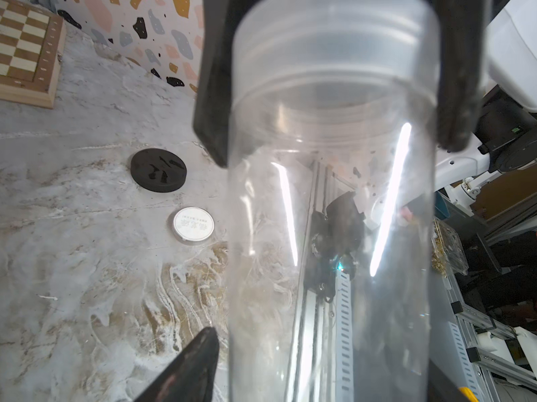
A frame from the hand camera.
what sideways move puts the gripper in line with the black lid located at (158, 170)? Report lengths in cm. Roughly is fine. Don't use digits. Left: twenty-six centimetres.
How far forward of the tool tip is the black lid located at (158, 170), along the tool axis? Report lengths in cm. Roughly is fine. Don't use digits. Thirty-three centimetres.
